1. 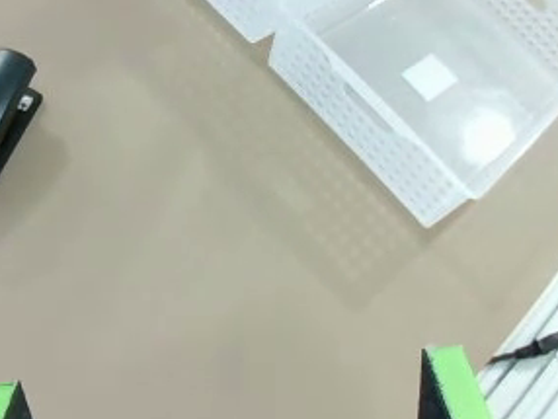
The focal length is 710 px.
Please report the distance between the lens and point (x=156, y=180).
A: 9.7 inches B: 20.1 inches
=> B
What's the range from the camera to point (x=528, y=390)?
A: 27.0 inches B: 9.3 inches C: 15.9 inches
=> A
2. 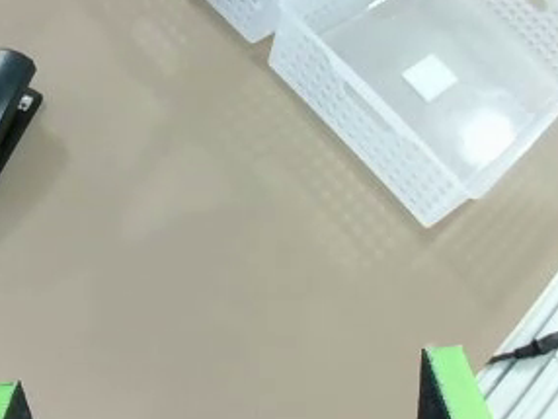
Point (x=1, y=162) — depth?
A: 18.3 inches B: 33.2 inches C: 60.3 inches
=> A
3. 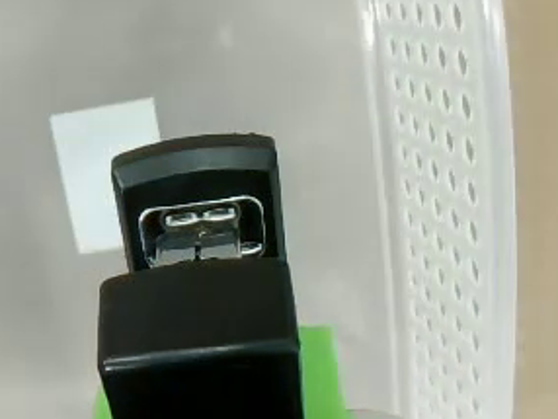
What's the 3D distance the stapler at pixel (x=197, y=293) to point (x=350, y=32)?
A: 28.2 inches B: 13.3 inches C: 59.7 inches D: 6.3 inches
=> D
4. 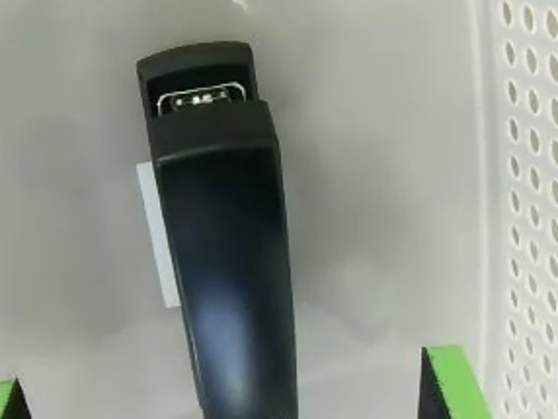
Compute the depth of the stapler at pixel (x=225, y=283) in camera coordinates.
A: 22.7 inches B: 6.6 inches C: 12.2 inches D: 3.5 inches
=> B
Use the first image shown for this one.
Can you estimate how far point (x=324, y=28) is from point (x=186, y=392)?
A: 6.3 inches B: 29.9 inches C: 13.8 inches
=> C
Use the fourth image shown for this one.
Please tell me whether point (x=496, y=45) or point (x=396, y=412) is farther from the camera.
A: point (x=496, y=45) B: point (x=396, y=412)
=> B
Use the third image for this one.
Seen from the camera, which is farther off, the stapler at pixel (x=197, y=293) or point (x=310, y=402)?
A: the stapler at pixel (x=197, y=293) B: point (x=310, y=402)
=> B
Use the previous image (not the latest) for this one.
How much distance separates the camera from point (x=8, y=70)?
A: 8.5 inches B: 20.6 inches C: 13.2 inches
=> A
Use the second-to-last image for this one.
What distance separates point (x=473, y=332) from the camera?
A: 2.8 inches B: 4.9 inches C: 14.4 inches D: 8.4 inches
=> D
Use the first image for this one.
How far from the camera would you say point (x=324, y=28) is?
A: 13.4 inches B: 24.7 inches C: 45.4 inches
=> B
